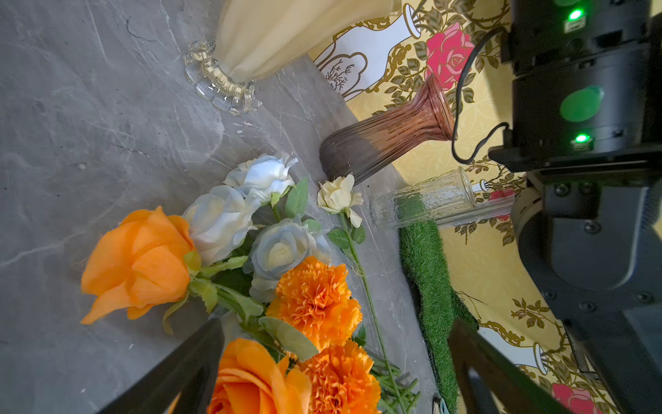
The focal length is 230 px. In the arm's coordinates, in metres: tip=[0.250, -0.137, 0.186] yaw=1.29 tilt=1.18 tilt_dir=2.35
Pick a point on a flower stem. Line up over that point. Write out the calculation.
Flower stem: pixel (364, 279)
Spot straight below the gripper: (175, 329)
Error right in the picture ≈ 0.280 m
Error up in the picture ≈ 0.071 m
Picture right, in the arm's axes = (cos(yaw), sin(yaw)) = (cos(1.29), sin(1.29)) = (0.277, 0.961)
Picture up, in the arm's axes = (-sin(yaw), cos(yaw)) = (-0.961, 0.277)
Move = error right × picture right + error up × picture up = 0.280 × (0.277, 0.961) + 0.071 × (-0.961, 0.277) = (0.009, 0.289) m
New position = tip + move = (0.250, -0.137) + (0.009, 0.289) = (0.259, 0.152) m
Distance to move = √(0.009² + 0.289²) = 0.289 m
Lined up to begin with (within 0.02 m)? 0.289 ≥ 0.02, so no
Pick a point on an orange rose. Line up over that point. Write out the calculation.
Orange rose: pixel (136, 272)
Spot straight below the gripper: (175, 329)
Error right in the picture ≈ -0.051 m
Error up in the picture ≈ 0.030 m
Picture right, in the arm's axes = (cos(yaw), sin(yaw)) = (cos(1.29), sin(1.29)) = (0.277, 0.961)
Picture up, in the arm's axes = (-sin(yaw), cos(yaw)) = (-0.961, 0.277)
Move = error right × picture right + error up × picture up = -0.051 × (0.277, 0.961) + 0.030 × (-0.961, 0.277) = (-0.043, -0.041) m
New position = tip + move = (0.250, -0.137) + (-0.043, -0.041) = (0.207, -0.178) m
Distance to move = √((-0.043)² + (-0.041)²) = 0.059 m
Lined up to begin with (within 0.02 m)? 0.059 ≥ 0.02, so no
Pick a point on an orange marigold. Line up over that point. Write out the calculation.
Orange marigold: pixel (313, 302)
Spot straight below the gripper: (175, 329)
Error right in the picture ≈ 0.054 m
Error up in the picture ≈ 0.017 m
Picture right, in the arm's axes = (cos(yaw), sin(yaw)) = (cos(1.29), sin(1.29)) = (0.277, 0.961)
Picture up, in the arm's axes = (-sin(yaw), cos(yaw)) = (-0.961, 0.277)
Move = error right × picture right + error up × picture up = 0.054 × (0.277, 0.961) + 0.017 × (-0.961, 0.277) = (-0.001, 0.057) m
New position = tip + move = (0.250, -0.137) + (-0.001, 0.057) = (0.249, -0.080) m
Distance to move = √((-0.001)² + 0.057²) = 0.057 m
Lined up to begin with (within 0.02 m)? 0.057 ≥ 0.02, so no
